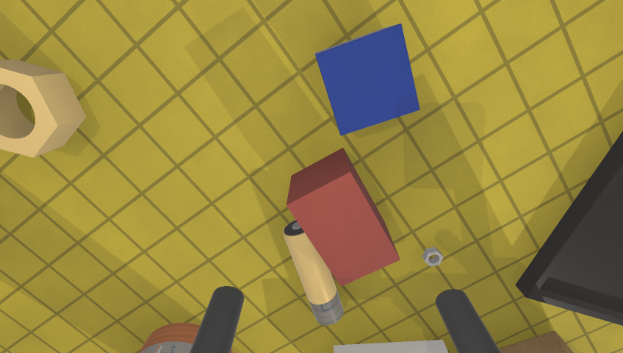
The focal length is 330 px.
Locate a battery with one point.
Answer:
[314,276]

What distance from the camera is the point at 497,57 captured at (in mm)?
157

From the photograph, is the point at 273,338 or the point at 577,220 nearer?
the point at 577,220

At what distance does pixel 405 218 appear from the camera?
0.620 feet

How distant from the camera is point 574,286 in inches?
7.98

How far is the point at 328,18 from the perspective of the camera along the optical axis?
15.1 cm

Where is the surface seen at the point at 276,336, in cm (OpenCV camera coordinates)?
(-2.4, 10.9, 22.3)

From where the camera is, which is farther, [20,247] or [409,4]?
[20,247]

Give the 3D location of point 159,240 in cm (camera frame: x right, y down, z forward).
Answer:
(-9.1, 3.8, 19.5)

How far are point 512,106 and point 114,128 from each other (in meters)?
0.205

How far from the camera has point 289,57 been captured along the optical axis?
157 millimetres

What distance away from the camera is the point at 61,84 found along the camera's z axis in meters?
0.156

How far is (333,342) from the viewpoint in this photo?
22.5 cm

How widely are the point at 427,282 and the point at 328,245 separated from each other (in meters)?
0.091

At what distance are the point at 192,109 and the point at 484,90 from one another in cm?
14.7

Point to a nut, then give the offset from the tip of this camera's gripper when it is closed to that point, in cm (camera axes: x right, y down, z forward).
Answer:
[434,259], offset (6.5, 1.1, 8.9)

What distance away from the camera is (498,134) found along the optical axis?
0.560 feet

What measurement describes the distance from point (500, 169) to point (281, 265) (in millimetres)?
138

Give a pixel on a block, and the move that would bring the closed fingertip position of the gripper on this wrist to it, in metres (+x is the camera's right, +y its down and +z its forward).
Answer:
(341,218), offset (0.004, -0.020, 0.040)

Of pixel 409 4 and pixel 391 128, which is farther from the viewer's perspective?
pixel 391 128
